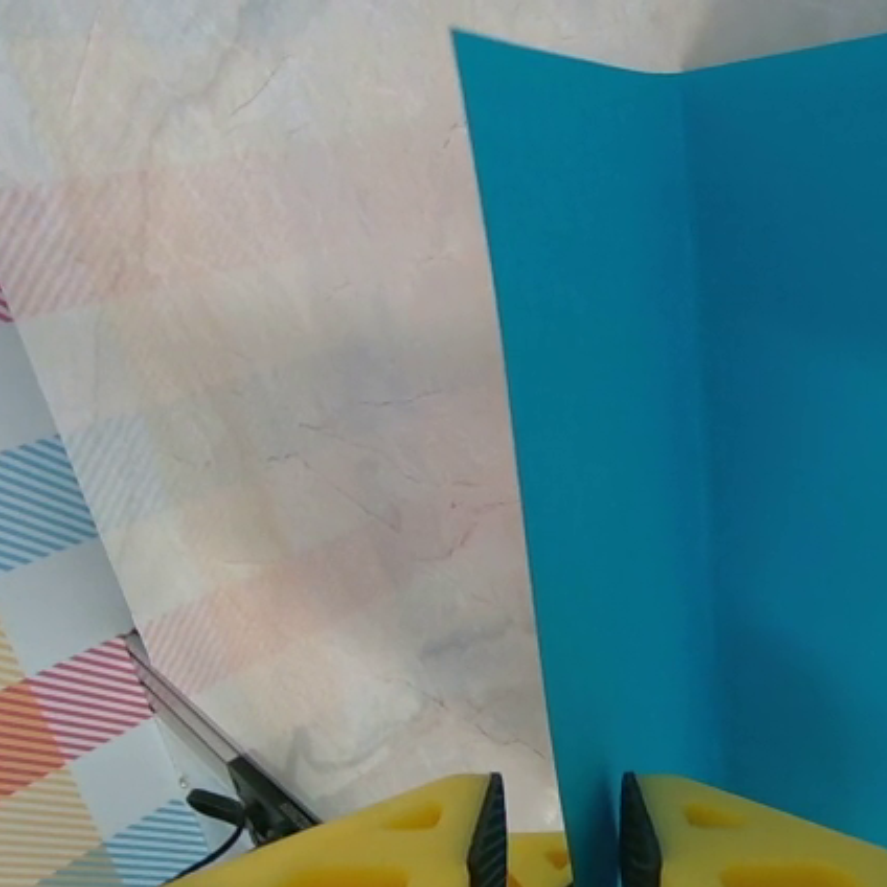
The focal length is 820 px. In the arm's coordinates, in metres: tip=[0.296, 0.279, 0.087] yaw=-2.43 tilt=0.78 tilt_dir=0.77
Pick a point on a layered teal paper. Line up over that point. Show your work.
Layered teal paper: pixel (862, 314)
Going straight down, the gripper lands at: (866, 559)
Gap right in the image ≈ -0.008 m
Gap up in the image ≈ 0.040 m
Image right, in the arm's axes = (cos(yaw), sin(yaw)) = (cos(-2.43), sin(-2.43)) = (-0.757, -0.653)
Image up, in the arm's axes = (-sin(yaw), cos(yaw)) = (0.653, -0.757)
Move = gap right × image right + gap up × image up = -0.008 × (-0.757, -0.653) + 0.040 × (0.653, -0.757) = (0.032, -0.025) m
Goal = tip + move = (0.296, 0.279) + (0.032, -0.025) = (0.328, 0.254) m
Distance to move = √(0.032² + (-0.025)²) = 0.041 m
Lined up before the move (within 0.02 m)? 0.041 ≥ 0.02, so no
